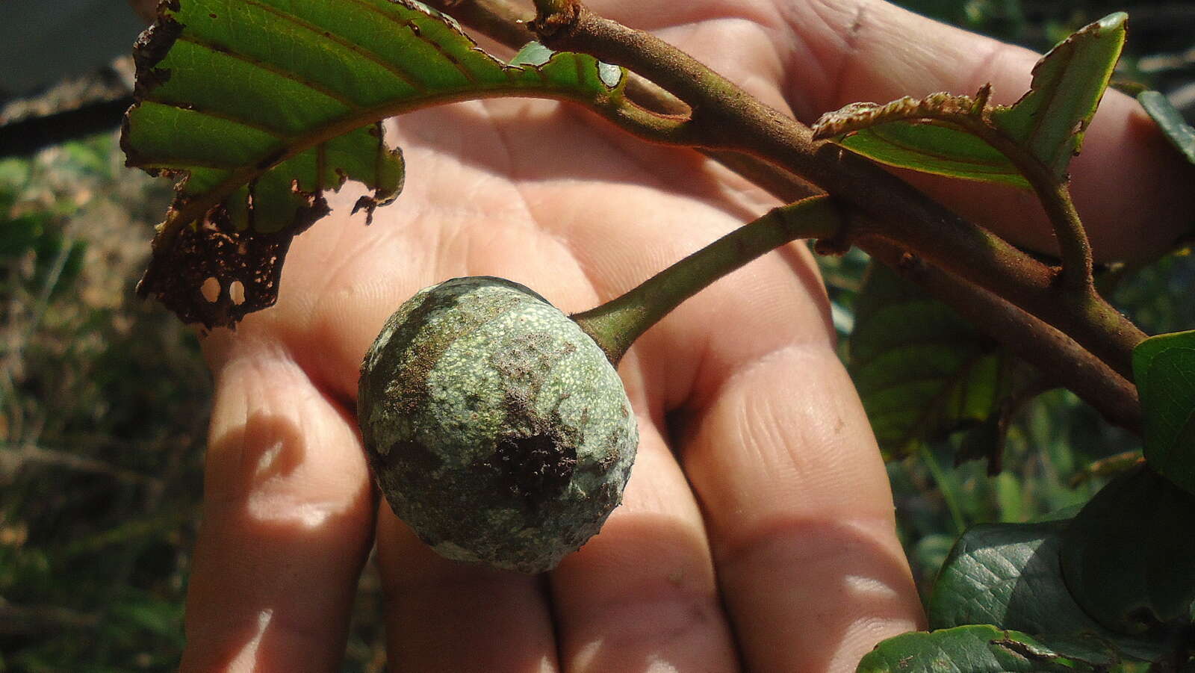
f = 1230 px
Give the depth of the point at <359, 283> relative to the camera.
193 mm
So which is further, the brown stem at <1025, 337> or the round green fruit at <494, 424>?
the brown stem
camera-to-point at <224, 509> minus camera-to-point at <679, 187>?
-42 mm
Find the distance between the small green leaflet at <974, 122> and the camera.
140 mm
